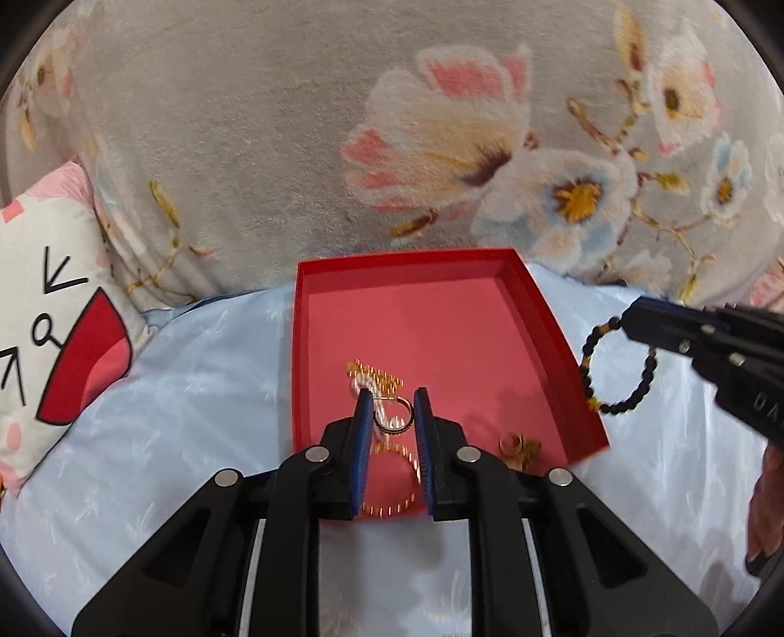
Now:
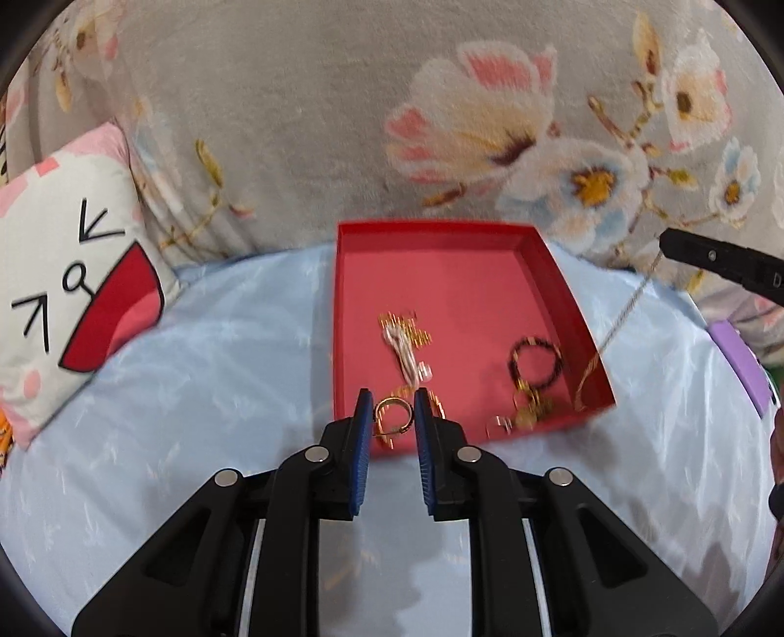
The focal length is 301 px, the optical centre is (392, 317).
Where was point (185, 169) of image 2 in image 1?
[144, 210]
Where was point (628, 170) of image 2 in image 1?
[615, 178]
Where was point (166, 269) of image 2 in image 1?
[134, 314]
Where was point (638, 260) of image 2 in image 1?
[629, 272]
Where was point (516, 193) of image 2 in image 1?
[492, 214]
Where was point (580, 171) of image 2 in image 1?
[563, 184]
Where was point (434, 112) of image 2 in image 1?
[394, 132]
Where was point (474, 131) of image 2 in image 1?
[440, 149]
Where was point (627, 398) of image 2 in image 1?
[622, 428]
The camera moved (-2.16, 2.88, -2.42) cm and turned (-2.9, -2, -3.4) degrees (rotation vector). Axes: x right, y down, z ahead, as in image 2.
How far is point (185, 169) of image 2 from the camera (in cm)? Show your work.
In image 1: (144, 210)
Lens distortion: too large to triangulate
Depth ≈ 28.8 cm
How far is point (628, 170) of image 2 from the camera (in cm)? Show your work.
In image 1: (615, 178)
Lens distortion: too large to triangulate
Depth ≈ 25.6 cm
